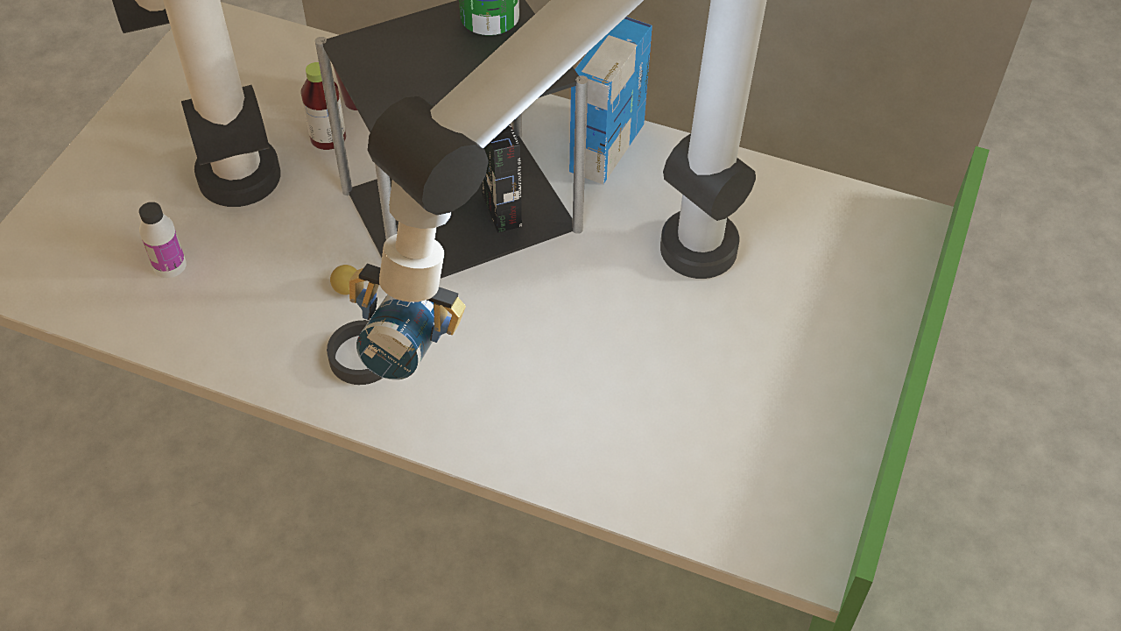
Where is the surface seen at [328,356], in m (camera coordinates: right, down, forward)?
(-0.313, 0.055, 1.761)

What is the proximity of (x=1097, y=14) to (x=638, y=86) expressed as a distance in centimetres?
206.7

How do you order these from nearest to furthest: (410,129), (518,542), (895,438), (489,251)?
(410,129), (895,438), (489,251), (518,542)

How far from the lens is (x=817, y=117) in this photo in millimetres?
2355

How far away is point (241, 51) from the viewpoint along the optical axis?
216.7 centimetres

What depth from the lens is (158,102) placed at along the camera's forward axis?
209.0cm

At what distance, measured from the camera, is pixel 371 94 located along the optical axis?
1.679 meters

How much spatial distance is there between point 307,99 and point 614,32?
470 millimetres

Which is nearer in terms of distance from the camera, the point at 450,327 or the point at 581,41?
the point at 581,41

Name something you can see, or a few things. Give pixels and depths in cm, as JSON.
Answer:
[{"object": "ball", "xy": [341, 279], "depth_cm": 182.4}]

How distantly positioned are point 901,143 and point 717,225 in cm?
66.0

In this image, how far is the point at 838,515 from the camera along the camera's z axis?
1.647 m

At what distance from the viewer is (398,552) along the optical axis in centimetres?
249.9

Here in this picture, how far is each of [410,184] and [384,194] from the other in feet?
1.212

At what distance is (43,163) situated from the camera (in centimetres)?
311.5

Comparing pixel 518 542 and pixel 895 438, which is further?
pixel 518 542

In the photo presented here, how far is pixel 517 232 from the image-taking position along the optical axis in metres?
1.921

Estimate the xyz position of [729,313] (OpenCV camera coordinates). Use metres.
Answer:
(0.240, -0.003, 1.842)
